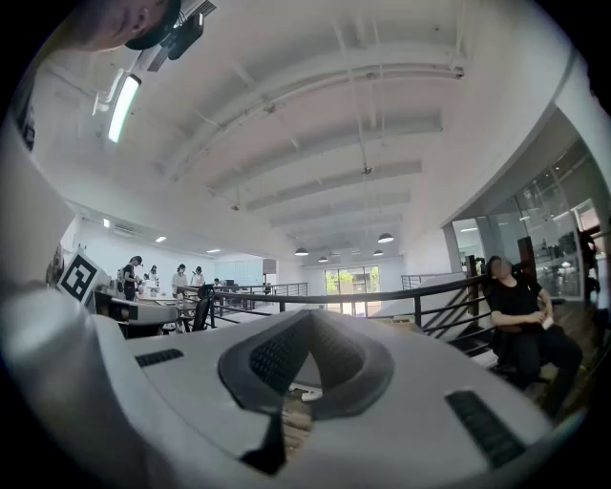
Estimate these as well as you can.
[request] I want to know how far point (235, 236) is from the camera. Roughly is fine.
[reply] 4.6 m
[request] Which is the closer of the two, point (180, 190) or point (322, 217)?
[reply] Point (180, 190)
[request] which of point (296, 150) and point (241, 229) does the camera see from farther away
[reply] Point (241, 229)
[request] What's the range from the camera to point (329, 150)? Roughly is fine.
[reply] 2.6 m
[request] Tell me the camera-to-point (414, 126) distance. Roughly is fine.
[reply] 1.9 m
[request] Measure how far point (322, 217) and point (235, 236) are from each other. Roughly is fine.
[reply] 3.3 m
